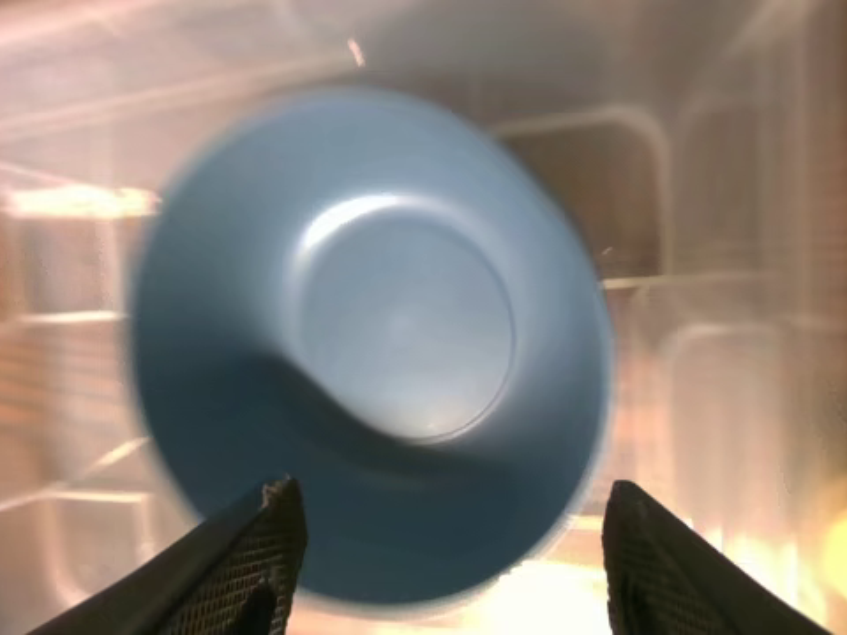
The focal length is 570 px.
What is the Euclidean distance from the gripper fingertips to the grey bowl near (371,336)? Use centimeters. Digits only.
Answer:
18.4
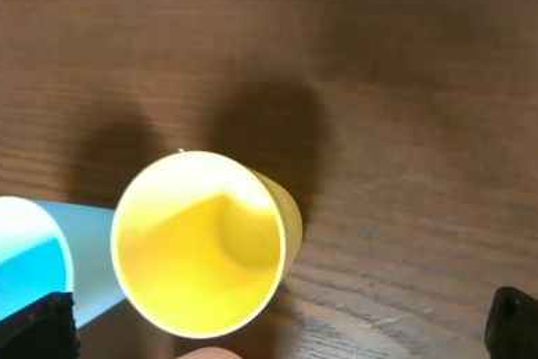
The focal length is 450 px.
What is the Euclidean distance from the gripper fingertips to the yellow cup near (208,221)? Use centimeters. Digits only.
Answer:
17.2
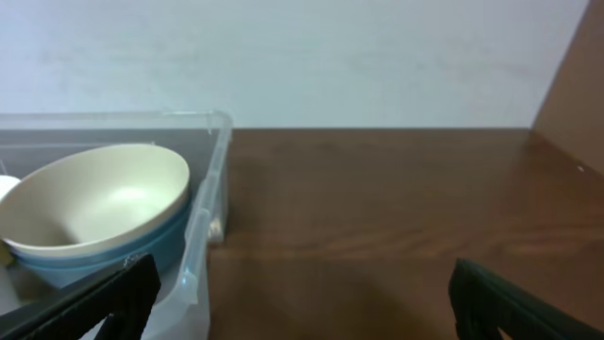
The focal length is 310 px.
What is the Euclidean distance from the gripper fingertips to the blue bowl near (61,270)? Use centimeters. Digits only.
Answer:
23.9
